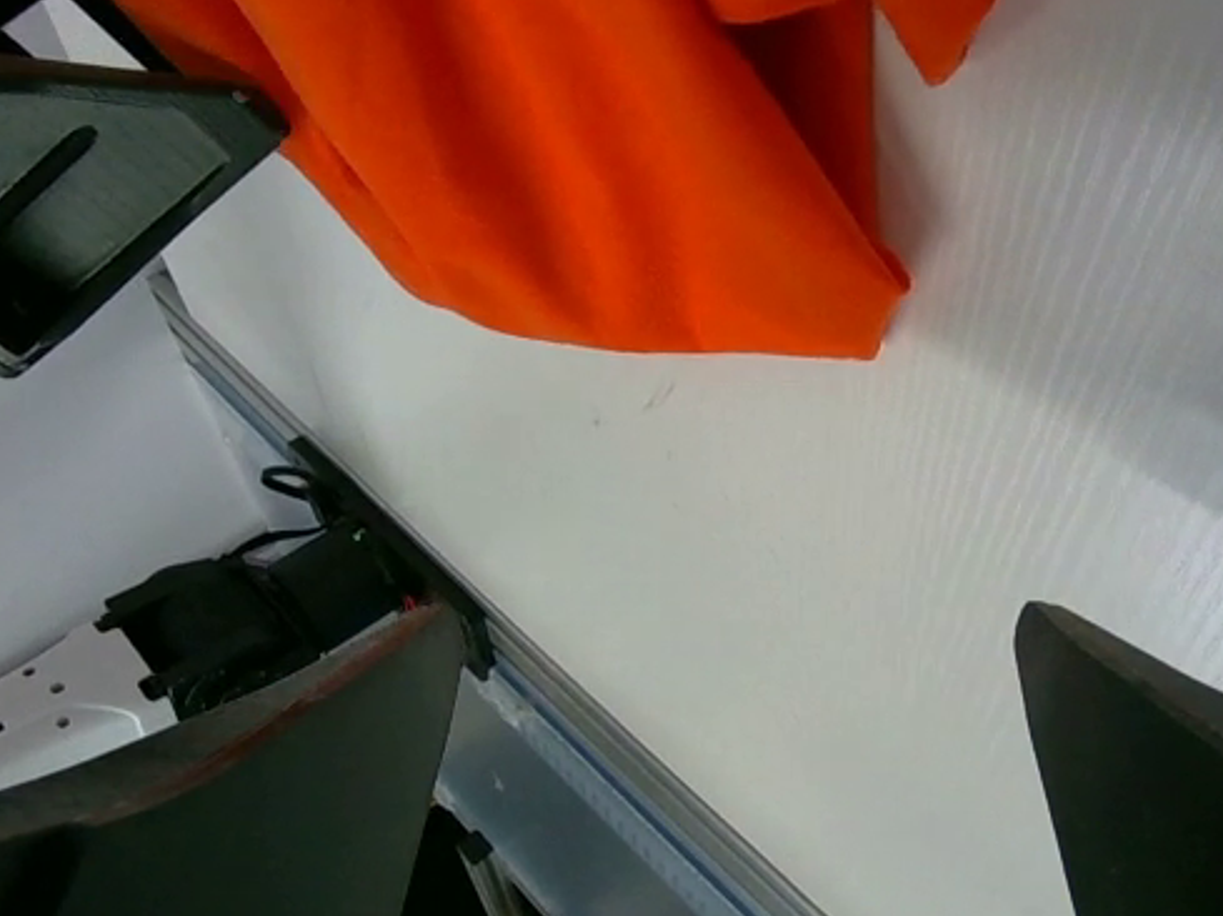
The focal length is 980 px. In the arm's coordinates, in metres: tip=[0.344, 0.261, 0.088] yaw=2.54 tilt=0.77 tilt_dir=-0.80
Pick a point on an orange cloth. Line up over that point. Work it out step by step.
Orange cloth: at (586, 123)
Where the gripper would land: (1014, 405)
Gap right in the picture: about -0.083 m
Gap up in the picture: about 0.043 m
Picture right, in the arm's axes = (cos(yaw), sin(yaw)) = (cos(2.54), sin(2.54)) = (-0.824, 0.566)
Picture up, in the arm's axes = (-sin(yaw), cos(yaw)) = (-0.566, -0.824)
Move = gap right * picture right + gap up * picture up = -0.083 * (-0.824, 0.566) + 0.043 * (-0.566, -0.824) = (0.044, -0.082) m
New position = tip + move = (0.344, 0.261) + (0.044, -0.082) = (0.388, 0.179) m
Distance to move = sqrt(0.044^2 + (-0.082)^2) = 0.093 m
Lined up already (within 0.02 m)? 0.093 >= 0.02, so no
